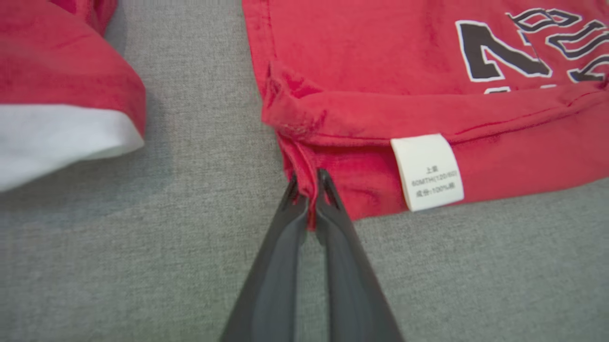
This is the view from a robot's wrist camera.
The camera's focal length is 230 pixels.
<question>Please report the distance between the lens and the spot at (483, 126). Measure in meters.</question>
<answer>Somewhere near 0.122 m.</answer>
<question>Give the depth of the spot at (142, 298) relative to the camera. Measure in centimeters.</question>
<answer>The spot at (142, 298) sits about 9.2 cm away.</answer>
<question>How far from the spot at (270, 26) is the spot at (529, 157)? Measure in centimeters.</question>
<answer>About 17.3 cm.</answer>
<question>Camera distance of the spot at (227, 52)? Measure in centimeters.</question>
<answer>13.8 cm.</answer>
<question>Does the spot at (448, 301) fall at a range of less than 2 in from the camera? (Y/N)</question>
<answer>N</answer>
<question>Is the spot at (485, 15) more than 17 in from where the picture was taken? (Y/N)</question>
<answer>N</answer>
